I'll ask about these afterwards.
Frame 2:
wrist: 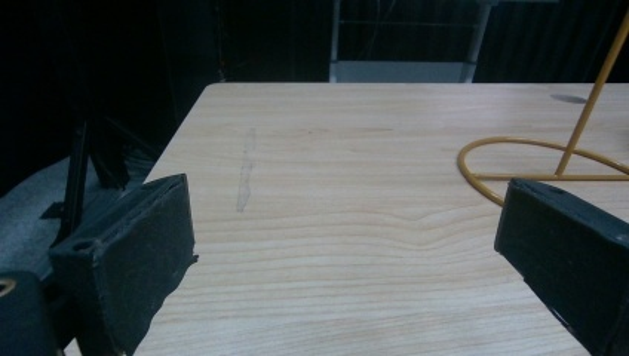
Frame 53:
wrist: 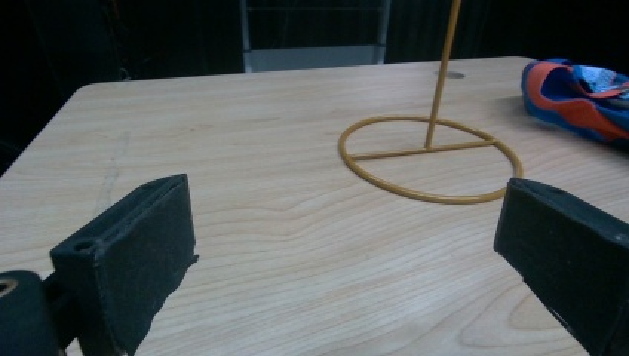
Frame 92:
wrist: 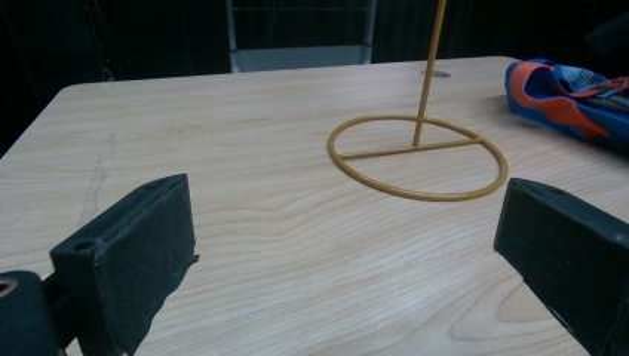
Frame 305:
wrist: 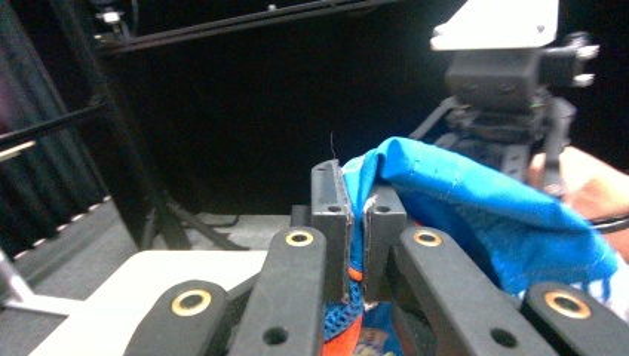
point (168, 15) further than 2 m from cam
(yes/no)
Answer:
No.
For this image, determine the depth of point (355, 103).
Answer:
Approximately 1.212 m.
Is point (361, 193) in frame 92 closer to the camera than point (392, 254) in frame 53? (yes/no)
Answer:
No.
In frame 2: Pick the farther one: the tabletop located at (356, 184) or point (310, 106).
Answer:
Point (310, 106).
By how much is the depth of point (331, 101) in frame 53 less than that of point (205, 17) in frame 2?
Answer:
0.800 m.
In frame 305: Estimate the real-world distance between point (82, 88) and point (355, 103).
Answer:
Approximately 1.061 m.
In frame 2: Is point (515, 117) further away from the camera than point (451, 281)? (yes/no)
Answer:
Yes.
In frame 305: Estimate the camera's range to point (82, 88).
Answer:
Approximately 1.242 m.
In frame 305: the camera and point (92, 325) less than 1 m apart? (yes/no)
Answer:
Yes.
